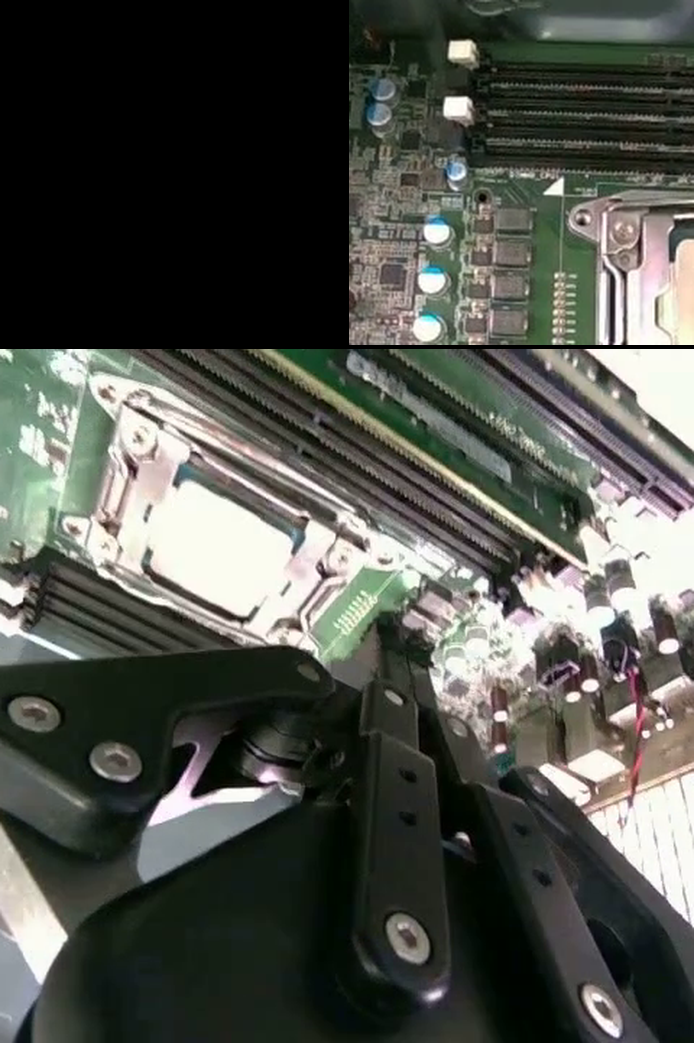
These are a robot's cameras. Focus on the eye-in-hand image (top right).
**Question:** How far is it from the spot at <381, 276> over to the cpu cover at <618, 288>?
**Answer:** 7.2 cm

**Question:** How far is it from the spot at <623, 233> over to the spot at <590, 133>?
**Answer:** 3.5 cm

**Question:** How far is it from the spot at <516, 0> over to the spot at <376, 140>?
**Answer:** 6.5 cm

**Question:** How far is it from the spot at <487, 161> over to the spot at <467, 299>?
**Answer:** 4.3 cm

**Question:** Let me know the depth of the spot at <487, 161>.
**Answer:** 22.8 cm

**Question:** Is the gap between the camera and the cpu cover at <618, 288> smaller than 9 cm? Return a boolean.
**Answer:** false

